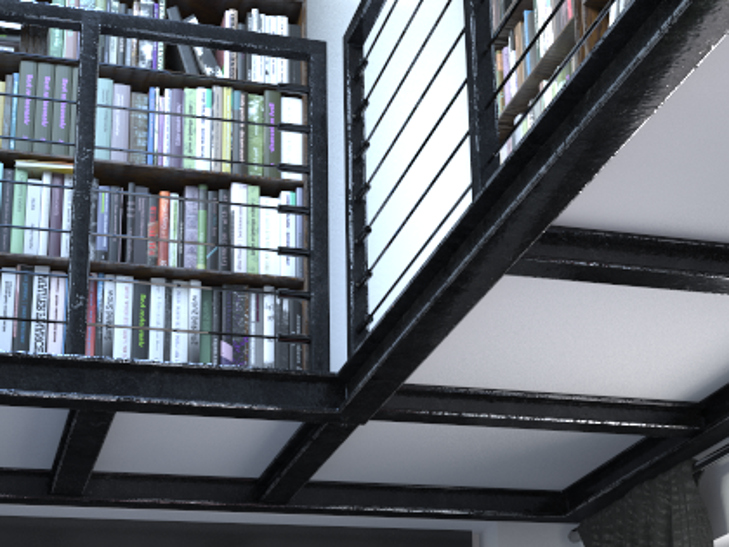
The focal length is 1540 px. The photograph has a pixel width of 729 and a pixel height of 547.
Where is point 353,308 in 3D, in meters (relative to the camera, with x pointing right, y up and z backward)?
(-0.02, -0.08, -3.37)

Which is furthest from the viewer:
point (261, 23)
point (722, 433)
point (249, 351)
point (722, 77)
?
point (261, 23)

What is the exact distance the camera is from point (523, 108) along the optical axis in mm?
4459

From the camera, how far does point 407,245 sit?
4.60 metres

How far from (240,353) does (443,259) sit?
4.65ft

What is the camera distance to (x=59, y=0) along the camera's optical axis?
4279 mm

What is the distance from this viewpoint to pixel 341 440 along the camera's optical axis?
3.56 meters

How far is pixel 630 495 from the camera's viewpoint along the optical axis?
3.83 m

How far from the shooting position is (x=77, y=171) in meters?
3.40

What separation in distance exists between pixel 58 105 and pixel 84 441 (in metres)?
1.05

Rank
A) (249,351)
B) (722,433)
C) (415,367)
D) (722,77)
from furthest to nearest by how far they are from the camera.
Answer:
1. (249,351)
2. (722,433)
3. (415,367)
4. (722,77)

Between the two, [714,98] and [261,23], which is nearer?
[714,98]

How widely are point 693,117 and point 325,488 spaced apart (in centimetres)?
220

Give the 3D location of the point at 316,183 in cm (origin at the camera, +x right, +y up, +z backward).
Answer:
(-11, 20, -354)

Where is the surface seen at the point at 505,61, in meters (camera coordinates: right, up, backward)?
(0.42, 0.63, -4.59)

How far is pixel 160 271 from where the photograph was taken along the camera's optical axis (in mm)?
4064

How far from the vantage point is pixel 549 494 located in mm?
4357

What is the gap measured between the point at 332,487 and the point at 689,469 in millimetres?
1078

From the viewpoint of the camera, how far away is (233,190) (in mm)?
4199

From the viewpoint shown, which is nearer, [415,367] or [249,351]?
[415,367]

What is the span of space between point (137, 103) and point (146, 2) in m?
0.32

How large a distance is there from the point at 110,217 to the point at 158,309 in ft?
0.90
